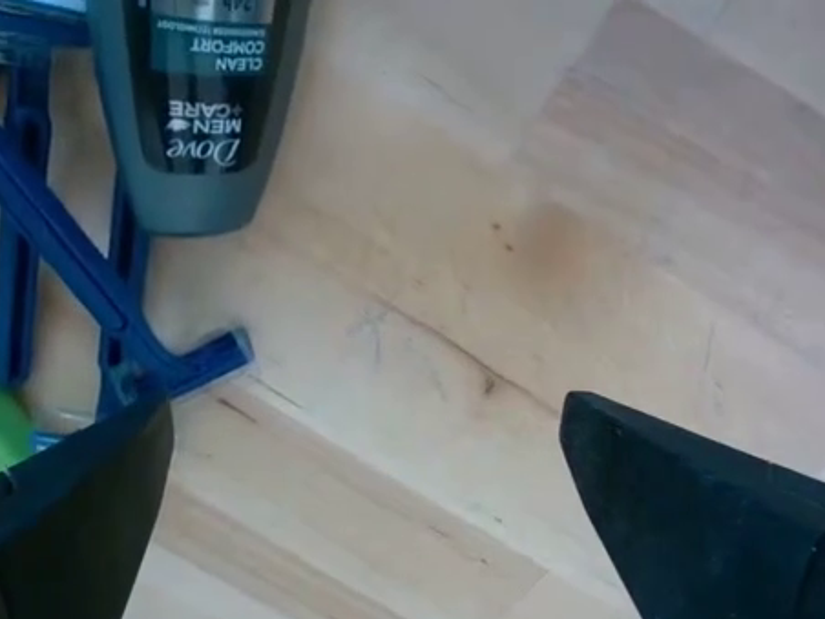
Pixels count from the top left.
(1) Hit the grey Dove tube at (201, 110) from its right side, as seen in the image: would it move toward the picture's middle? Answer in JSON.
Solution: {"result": "no"}
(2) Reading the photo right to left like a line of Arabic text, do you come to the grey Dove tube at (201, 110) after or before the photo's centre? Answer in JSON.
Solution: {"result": "after"}
